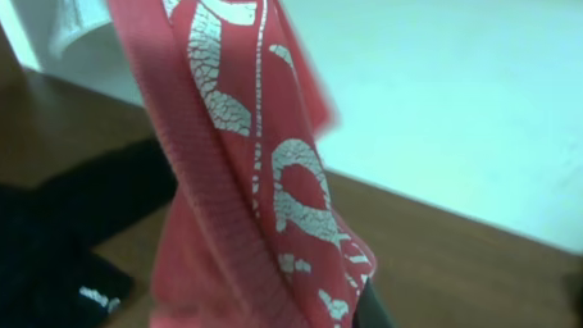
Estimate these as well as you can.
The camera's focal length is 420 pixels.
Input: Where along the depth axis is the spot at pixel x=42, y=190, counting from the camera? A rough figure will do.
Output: From the viewpoint of this photo, the spot at pixel x=42, y=190 is 68 cm away.
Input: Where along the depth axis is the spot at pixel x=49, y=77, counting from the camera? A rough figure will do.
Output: From the viewpoint of this photo, the spot at pixel x=49, y=77 is 95 cm away.
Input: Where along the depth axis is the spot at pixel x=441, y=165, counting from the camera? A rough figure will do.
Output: From the viewpoint of this photo, the spot at pixel x=441, y=165 is 62 cm away.
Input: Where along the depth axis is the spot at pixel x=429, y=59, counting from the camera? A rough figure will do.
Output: From the viewpoint of this photo, the spot at pixel x=429, y=59 is 52 cm away.
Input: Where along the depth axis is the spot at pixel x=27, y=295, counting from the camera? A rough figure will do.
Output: From the viewpoint of this photo, the spot at pixel x=27, y=295 is 55 cm away.
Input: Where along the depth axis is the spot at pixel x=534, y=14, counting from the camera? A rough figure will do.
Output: From the viewpoint of this photo, the spot at pixel x=534, y=14 is 43 cm away.
